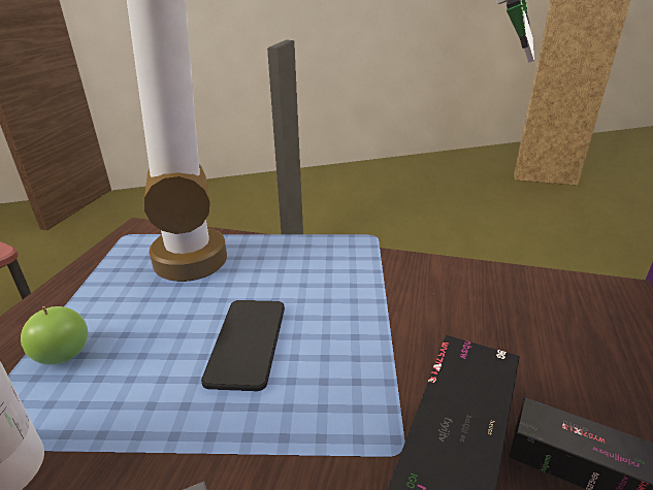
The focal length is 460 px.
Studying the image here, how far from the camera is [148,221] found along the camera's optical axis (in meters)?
0.813

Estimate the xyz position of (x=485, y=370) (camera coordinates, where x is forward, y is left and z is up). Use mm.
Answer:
(390, -134, -106)

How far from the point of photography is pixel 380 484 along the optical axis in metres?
0.395

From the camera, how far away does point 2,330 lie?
57.2 cm

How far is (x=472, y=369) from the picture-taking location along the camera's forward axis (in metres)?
0.392

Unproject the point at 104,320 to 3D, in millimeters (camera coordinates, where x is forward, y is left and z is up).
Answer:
(585, 279, -95)

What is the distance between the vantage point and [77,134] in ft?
8.314

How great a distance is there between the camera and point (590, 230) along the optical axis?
2.335m

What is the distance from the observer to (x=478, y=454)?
0.324 meters

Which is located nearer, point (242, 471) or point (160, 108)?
point (242, 471)

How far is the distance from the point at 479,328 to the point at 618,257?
6.355 ft

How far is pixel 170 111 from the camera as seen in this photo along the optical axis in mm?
556

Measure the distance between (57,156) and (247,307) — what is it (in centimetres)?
230.7

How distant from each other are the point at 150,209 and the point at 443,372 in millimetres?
412

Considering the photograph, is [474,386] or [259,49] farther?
[259,49]

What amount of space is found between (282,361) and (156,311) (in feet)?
0.634

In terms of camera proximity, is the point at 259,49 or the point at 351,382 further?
the point at 259,49
